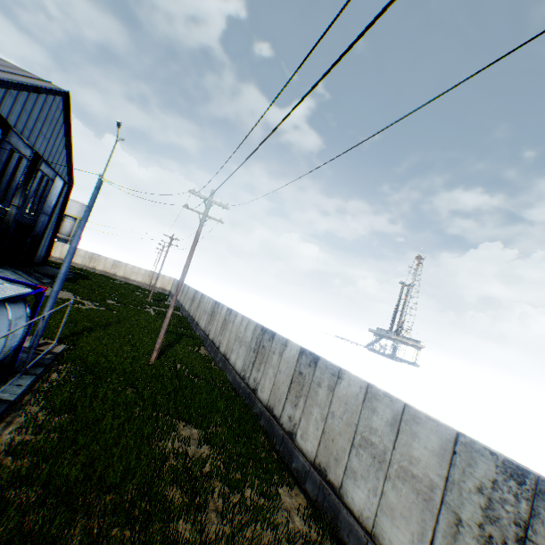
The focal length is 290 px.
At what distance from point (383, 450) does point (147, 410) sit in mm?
7550

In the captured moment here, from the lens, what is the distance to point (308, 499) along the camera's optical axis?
8.15 meters

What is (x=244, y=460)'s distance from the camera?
874 centimetres

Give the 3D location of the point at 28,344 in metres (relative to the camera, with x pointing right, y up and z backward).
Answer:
(-10.43, -3.13, -12.37)

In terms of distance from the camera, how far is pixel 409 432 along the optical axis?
619 cm

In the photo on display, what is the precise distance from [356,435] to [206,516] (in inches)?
158

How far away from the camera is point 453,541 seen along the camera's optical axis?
192 inches

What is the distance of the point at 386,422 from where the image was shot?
266 inches

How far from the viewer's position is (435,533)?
514 centimetres

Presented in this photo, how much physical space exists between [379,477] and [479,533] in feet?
6.93

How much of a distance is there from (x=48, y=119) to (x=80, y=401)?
2756cm

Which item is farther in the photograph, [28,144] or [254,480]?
[28,144]

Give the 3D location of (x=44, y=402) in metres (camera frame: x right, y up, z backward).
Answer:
(-7.02, -4.04, -8.89)

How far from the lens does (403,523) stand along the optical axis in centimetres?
568

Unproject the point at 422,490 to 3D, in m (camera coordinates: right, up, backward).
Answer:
(2.99, -4.35, -5.58)

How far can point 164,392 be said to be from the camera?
37.5ft

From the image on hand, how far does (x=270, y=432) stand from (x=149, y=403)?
4592mm

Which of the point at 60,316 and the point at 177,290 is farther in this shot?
the point at 60,316

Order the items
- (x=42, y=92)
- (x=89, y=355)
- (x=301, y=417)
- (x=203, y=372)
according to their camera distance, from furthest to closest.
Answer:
1. (x=42, y=92)
2. (x=203, y=372)
3. (x=89, y=355)
4. (x=301, y=417)

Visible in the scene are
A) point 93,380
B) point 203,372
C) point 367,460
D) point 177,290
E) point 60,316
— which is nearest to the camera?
point 367,460

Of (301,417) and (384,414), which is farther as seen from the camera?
(301,417)

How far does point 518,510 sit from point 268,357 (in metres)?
9.63

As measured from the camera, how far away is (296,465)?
8.95m
